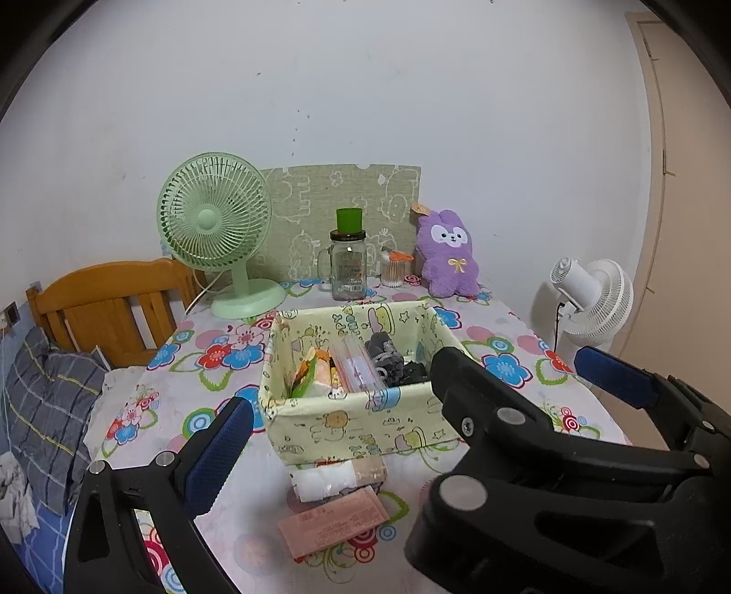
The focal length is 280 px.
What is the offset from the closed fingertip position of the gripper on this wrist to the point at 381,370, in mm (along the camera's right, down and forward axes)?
(15, 22, 178)

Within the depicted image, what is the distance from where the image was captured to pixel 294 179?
576 mm

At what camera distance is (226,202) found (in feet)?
1.24

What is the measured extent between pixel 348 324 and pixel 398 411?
147 mm

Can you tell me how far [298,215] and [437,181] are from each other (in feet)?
1.15

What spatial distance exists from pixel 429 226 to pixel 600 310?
539mm

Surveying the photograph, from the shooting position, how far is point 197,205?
14.37 inches

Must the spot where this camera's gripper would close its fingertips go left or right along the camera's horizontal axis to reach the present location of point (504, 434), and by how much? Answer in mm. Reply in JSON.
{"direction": "right", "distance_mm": 27}

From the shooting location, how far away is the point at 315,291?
2.062 ft

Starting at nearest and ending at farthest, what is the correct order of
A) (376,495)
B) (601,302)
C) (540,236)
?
(376,495) < (601,302) < (540,236)

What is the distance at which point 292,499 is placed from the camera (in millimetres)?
218

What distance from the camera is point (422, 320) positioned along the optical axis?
0.36 metres

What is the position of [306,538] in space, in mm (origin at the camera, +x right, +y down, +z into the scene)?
(-51, 182, 178)

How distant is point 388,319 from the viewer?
0.35 meters

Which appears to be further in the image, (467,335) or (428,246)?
(428,246)

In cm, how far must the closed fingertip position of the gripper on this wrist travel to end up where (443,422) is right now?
15.9

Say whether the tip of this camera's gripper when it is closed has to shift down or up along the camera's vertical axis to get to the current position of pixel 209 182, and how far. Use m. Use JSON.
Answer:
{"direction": "up", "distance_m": 0.253}

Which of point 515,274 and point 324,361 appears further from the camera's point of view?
point 515,274

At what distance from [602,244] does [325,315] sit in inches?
42.35

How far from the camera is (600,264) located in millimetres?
636

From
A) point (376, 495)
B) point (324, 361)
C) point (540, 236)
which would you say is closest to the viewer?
point (376, 495)

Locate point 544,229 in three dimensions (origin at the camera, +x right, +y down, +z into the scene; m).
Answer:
(0.542, -0.277, 0.713)

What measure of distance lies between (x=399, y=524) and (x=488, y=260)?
0.72 m

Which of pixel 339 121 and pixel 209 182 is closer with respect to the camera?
pixel 209 182

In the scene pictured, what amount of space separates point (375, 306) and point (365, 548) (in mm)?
267

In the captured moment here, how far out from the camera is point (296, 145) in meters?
0.54

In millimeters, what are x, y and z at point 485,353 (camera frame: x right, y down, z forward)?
(187, 54, 419)
